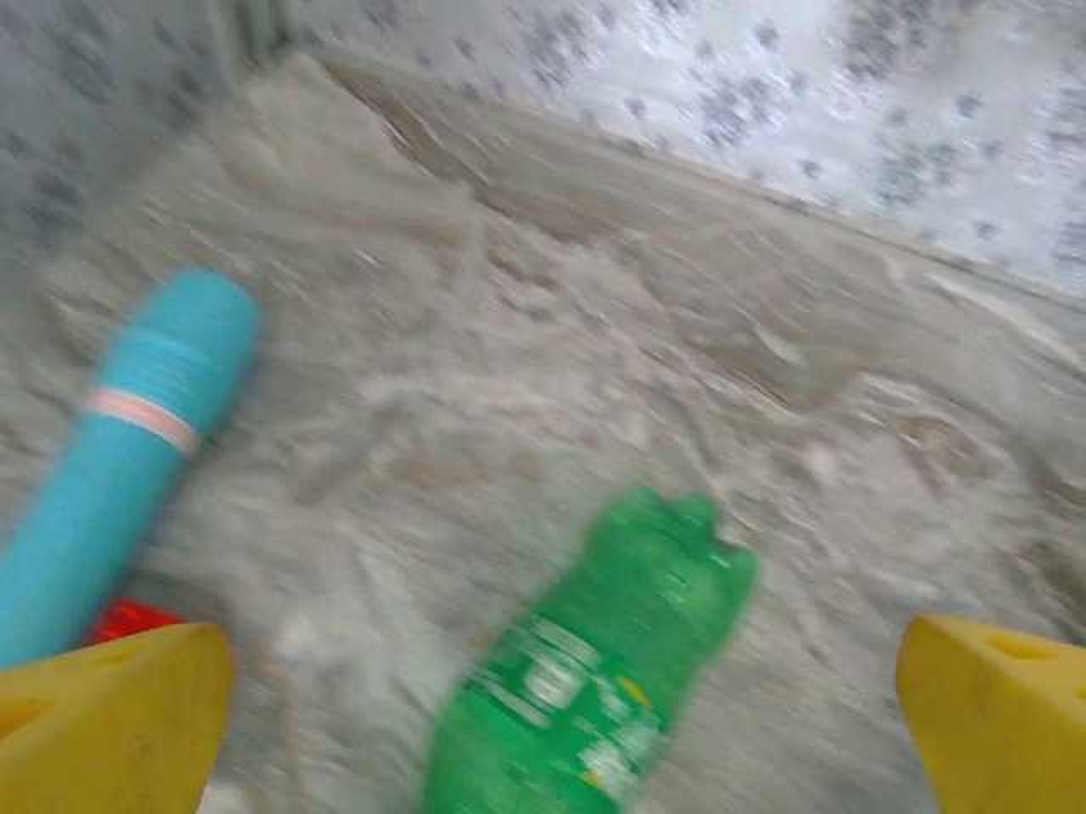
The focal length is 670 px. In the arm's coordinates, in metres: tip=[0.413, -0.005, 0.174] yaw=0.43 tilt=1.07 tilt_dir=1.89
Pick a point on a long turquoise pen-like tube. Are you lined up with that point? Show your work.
Long turquoise pen-like tube: at (172, 373)
Going straight down, the gripper lands at: (483, 758)
Error right in the image: about -0.118 m
Error up in the image: about 0.119 m
Image right, in the arm's axes = (cos(yaw), sin(yaw)) = (cos(0.43), sin(0.43)) = (0.909, 0.417)
Image up, in the arm's axes = (-sin(yaw), cos(yaw)) = (-0.417, 0.909)
Move = error right * image right + error up * image up = -0.118 * (0.909, 0.417) + 0.119 * (-0.417, 0.909) = (-0.157, 0.059) m
New position = tip + move = (0.413, -0.005) + (-0.157, 0.059) = (0.256, 0.054) m
Distance to move = sqrt((-0.157)^2 + 0.059^2) = 0.168 m
Lined up (within 0.02 m)? 0.168 >= 0.02, so no
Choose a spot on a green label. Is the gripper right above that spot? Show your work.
Green label: at (545, 674)
Going straight down, the gripper lands at: (483, 758)
Error right in the image: about 0.016 m
Error up in the image: about 0.020 m
Image right, in the arm's axes = (cos(yaw), sin(yaw)) = (cos(0.43), sin(0.43)) = (0.909, 0.417)
Image up, in the arm's axes = (-sin(yaw), cos(yaw)) = (-0.417, 0.909)
Move = error right * image right + error up * image up = 0.016 * (0.909, 0.417) + 0.020 * (-0.417, 0.909) = (0.006, 0.025) m
New position = tip + move = (0.413, -0.005) + (0.006, 0.025) = (0.419, 0.020) m
Distance to move = sqrt(0.006^2 + 0.025^2) = 0.026 m
Lined up (within 0.02 m)? 0.026 >= 0.02, so no
